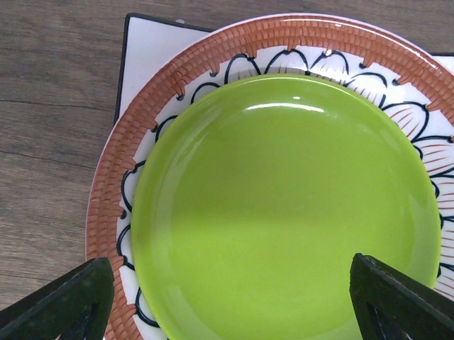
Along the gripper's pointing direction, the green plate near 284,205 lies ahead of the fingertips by 2in.
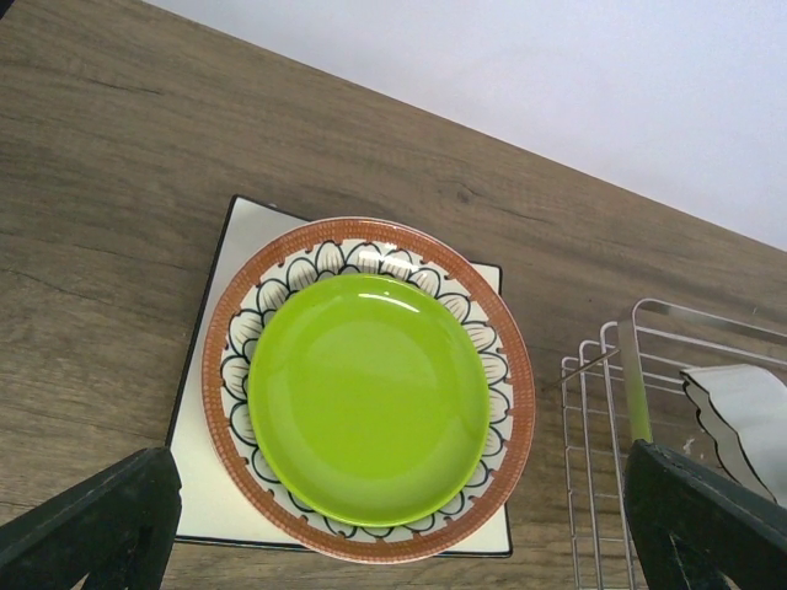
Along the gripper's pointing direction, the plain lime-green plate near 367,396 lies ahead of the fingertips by 7in.
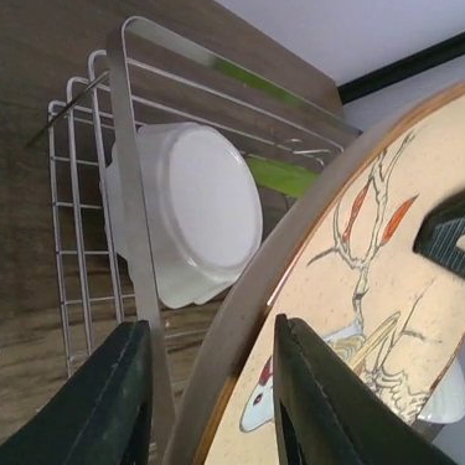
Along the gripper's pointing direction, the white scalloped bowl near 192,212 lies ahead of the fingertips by 8in.
